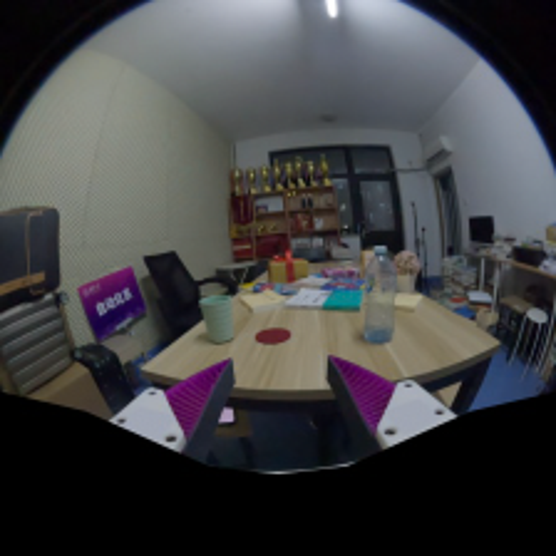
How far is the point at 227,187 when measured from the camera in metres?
3.511

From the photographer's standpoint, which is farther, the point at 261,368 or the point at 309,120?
the point at 309,120

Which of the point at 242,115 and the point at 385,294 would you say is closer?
the point at 385,294

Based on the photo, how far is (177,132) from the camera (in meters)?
1.946

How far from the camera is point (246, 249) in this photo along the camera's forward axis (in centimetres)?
384.1

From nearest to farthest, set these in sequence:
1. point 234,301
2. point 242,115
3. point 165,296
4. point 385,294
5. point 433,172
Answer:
point 385,294 → point 234,301 → point 165,296 → point 242,115 → point 433,172

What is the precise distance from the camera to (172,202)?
211.1cm

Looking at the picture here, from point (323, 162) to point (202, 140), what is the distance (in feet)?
6.694

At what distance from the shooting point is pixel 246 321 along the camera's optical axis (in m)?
0.678

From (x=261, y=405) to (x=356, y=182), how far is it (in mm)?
3952

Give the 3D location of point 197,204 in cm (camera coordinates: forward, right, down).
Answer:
(263.2, -109.1, -95.8)

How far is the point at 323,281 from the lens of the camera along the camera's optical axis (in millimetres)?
1079

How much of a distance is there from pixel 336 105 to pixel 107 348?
3.822 metres

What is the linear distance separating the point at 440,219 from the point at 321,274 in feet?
12.041

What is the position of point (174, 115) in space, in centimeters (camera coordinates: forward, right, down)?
(179.9, -125.2, -193.6)

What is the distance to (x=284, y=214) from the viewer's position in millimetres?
3636

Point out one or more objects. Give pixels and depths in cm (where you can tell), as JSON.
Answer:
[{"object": "clear plastic bottle", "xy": [378, 309]}, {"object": "pale green cup", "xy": [224, 316], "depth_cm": 53.4}, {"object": "light wooden desk", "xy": [299, 356], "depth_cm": 45.5}]

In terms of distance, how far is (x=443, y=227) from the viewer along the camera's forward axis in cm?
322.1
